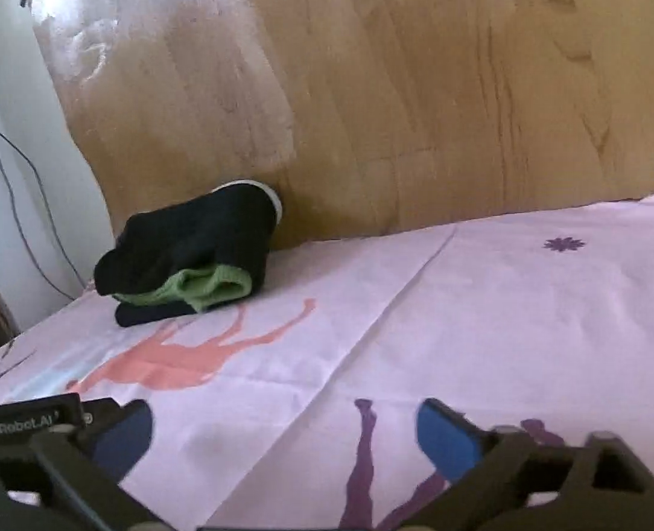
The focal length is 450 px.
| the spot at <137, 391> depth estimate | 317 millimeters |
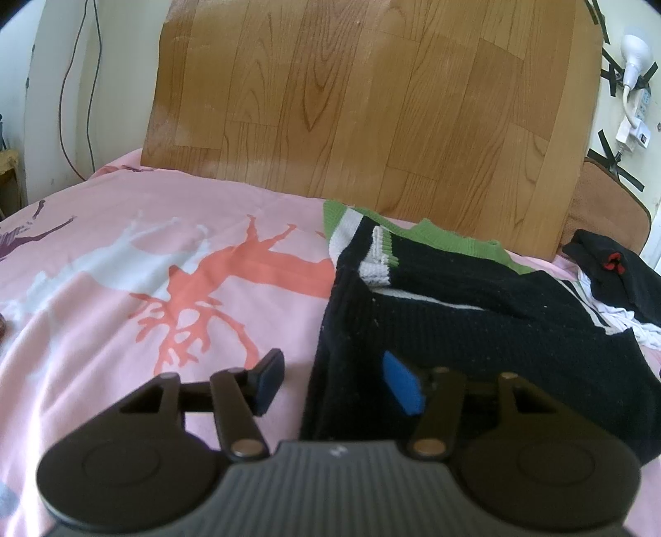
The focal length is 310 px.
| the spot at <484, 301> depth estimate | 259 millimeters |
